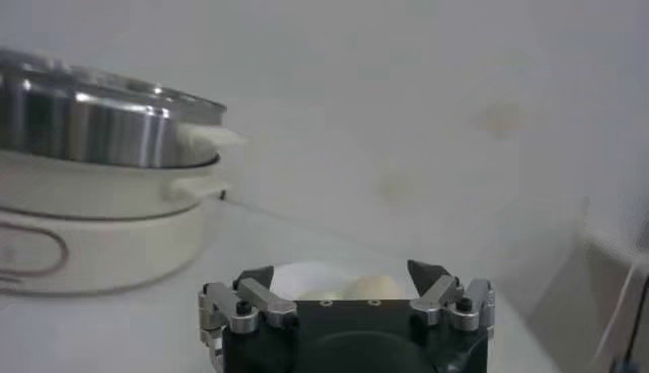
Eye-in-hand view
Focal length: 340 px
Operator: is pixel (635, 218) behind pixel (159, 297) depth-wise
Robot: Yes
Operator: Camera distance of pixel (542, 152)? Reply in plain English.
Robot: The distance from the camera to pixel (542, 152) is 63.3cm.
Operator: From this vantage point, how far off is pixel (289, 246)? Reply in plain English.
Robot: The camera sees pixel (289, 246) at a depth of 62.5cm.
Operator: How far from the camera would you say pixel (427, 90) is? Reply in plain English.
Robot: The z-distance from the camera to pixel (427, 90) is 65.1cm.
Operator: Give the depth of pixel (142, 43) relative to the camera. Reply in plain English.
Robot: Pixel (142, 43) has a depth from the camera of 72.7cm.
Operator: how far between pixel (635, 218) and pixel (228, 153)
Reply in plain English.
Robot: The distance from pixel (635, 218) to pixel (228, 153) is 81.1cm.
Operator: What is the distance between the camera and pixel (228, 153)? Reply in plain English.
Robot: From the lens, pixel (228, 153) is about 72.5cm away.
